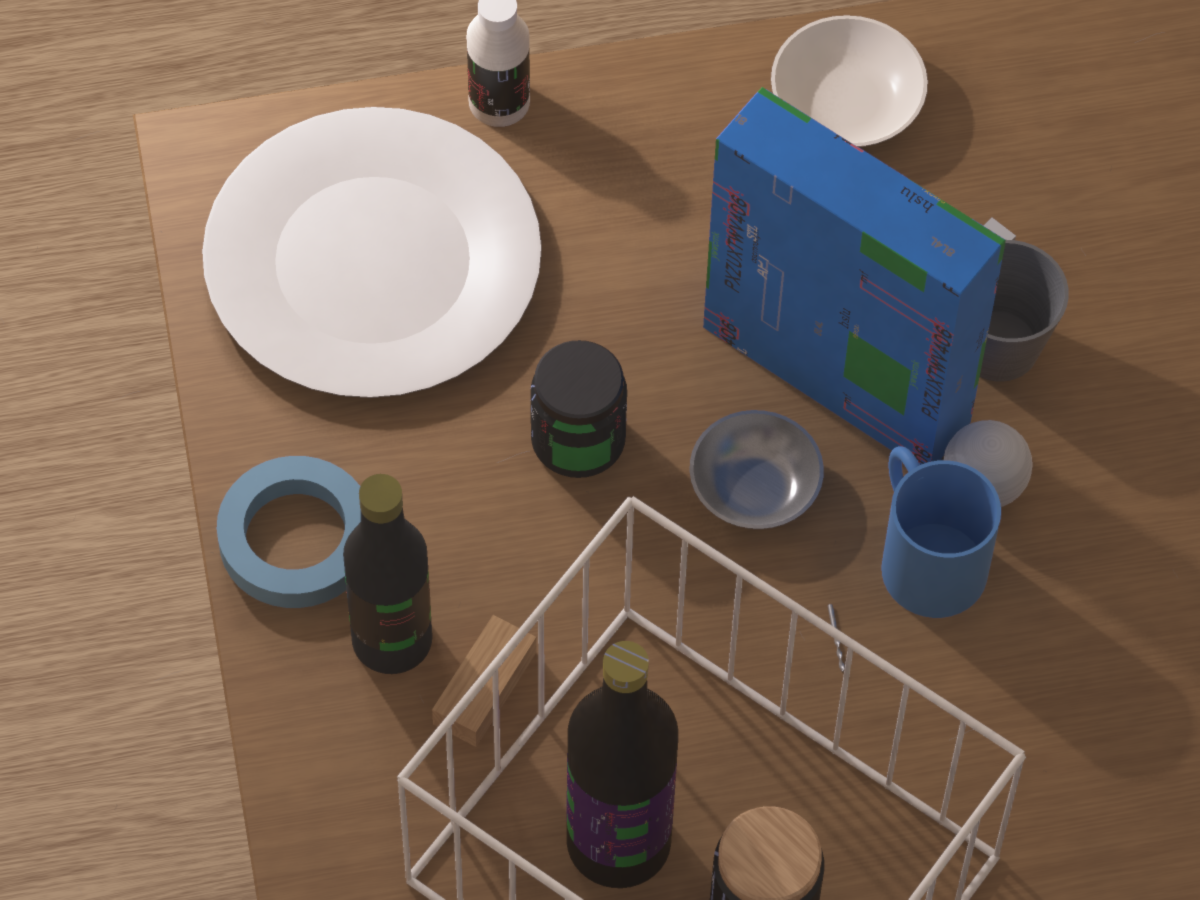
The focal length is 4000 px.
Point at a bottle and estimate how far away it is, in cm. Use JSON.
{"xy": [387, 582], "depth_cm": 282.4}
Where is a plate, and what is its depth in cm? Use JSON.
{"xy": [371, 251], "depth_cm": 311.9}
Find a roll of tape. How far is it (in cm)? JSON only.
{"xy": [266, 490], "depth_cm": 300.1}
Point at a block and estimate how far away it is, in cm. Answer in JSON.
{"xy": [473, 668], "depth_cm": 292.5}
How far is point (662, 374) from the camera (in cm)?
307.4
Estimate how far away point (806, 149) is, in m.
2.853
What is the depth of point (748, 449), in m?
3.038
